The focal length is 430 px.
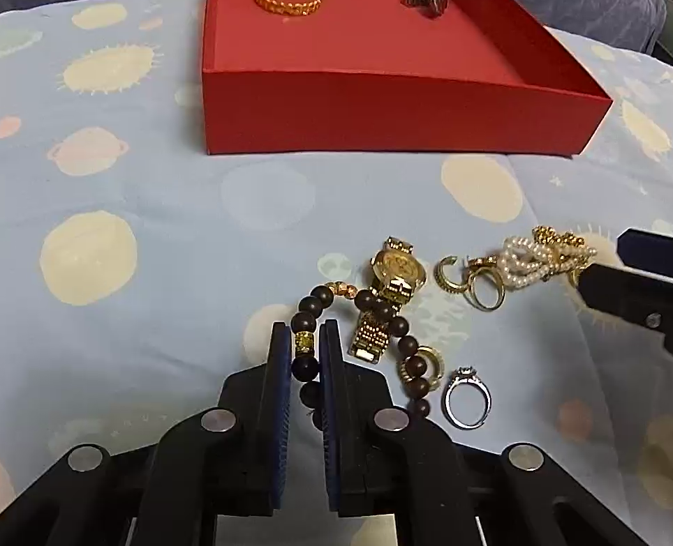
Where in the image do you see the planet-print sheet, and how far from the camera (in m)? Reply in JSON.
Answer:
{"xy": [26, 179], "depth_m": 0.172}

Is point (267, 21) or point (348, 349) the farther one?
point (267, 21)

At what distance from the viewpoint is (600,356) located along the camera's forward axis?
17.9 cm

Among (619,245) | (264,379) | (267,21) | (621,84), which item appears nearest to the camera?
(264,379)

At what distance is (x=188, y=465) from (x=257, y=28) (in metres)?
0.296

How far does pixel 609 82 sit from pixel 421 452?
1.472ft

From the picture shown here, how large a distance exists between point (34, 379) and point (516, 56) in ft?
1.232

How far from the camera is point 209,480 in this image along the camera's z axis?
0.069 metres

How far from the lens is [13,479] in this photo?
10.8 centimetres

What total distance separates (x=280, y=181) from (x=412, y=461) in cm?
15.5

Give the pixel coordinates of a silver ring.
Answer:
(467, 392)

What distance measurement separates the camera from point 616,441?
15.6 cm

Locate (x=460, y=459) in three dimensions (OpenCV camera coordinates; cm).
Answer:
(2.3, 3.5, 7.3)

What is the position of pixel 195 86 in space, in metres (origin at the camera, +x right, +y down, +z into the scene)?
(-0.083, -0.108, 0.227)

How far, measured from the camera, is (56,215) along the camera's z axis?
16.6 centimetres

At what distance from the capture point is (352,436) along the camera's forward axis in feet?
0.264

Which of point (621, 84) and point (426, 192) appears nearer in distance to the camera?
point (426, 192)

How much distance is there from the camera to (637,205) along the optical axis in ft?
0.814

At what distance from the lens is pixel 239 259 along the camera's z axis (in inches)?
6.84
